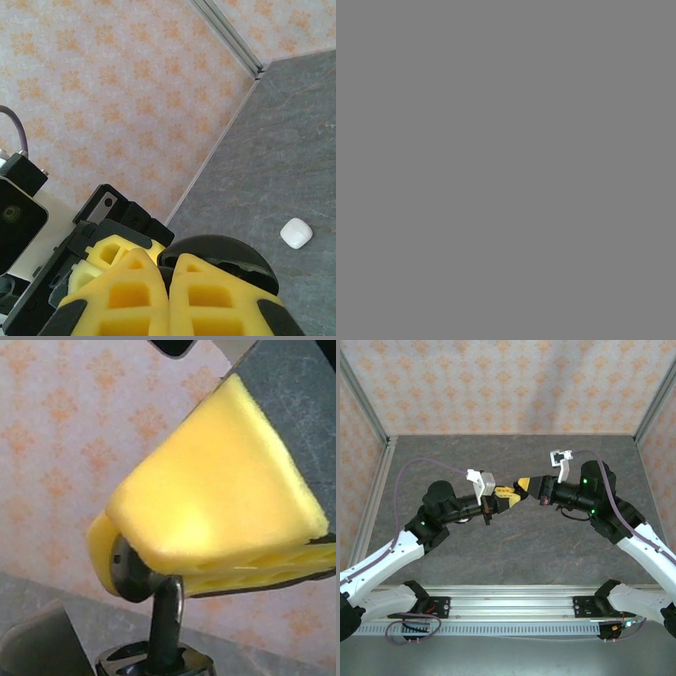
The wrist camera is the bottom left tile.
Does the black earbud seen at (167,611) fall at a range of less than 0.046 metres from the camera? No.
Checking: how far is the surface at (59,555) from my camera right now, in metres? 0.826 metres.
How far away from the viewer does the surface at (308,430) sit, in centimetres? 9.8 centimetres.
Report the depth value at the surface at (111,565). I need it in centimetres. 9.5 centimetres.
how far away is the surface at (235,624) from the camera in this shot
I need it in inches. 30.1 inches.
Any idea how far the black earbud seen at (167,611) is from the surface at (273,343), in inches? 2.3 inches.
